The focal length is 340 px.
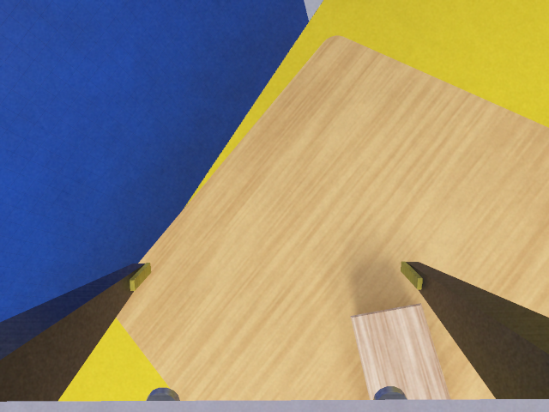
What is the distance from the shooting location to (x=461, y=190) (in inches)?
11.26

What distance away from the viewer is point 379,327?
0.750 feet

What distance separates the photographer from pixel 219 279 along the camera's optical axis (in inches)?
12.76

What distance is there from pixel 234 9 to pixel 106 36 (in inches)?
10.34

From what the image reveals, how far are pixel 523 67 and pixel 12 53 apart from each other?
535 millimetres

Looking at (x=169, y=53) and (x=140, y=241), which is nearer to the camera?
(x=169, y=53)

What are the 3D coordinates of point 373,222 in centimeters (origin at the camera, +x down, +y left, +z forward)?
(1.5, -8.6, 29.9)

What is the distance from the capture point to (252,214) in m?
0.335

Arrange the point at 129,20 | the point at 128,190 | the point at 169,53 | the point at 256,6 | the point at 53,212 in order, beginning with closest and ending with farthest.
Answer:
the point at 129,20
the point at 53,212
the point at 169,53
the point at 128,190
the point at 256,6

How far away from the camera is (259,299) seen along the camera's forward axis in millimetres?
307

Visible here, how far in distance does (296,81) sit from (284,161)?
9.4 centimetres

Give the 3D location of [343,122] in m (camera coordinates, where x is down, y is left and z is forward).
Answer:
(-0.082, -0.068, 0.337)

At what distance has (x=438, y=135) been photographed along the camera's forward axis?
1.002ft

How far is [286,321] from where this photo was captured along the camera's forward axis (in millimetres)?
295

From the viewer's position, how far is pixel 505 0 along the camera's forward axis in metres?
0.327

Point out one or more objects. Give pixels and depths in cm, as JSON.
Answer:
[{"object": "block", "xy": [399, 353], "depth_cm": 22.1}]

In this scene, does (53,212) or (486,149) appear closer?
(486,149)

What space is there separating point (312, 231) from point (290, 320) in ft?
0.263
